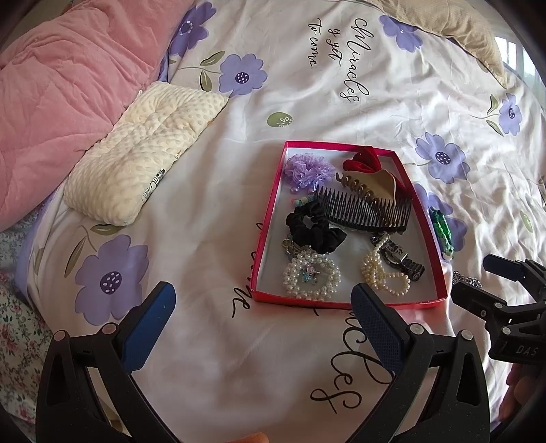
measured distance the surface at x=184, y=210 to the surface at x=392, y=211 (inches): 11
the surface at x=184, y=210 depth (inches): 12
est. distance the surface at x=350, y=368 to the surface at x=407, y=130 (inches): 20
measured depth of the surface at x=392, y=211 (inches): 9
depth to the surface at x=350, y=368 (inches): 5
